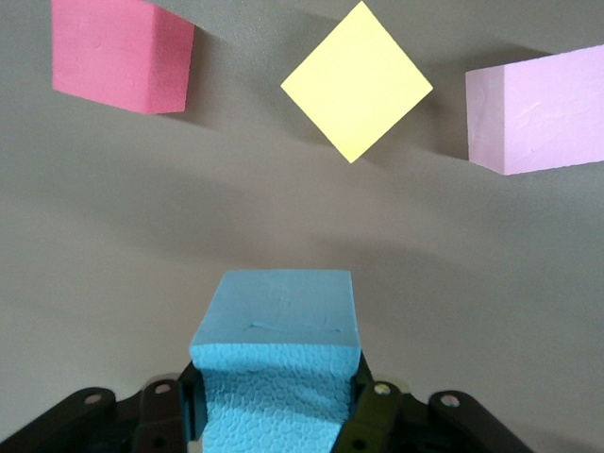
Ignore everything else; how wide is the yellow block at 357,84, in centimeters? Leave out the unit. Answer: 6.0
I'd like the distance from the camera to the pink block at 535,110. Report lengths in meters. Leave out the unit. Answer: 0.203
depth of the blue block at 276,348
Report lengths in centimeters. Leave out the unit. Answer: 12.2
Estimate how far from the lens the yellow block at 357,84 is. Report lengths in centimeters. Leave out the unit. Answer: 20.1
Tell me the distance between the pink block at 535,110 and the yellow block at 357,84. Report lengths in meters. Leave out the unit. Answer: 0.101
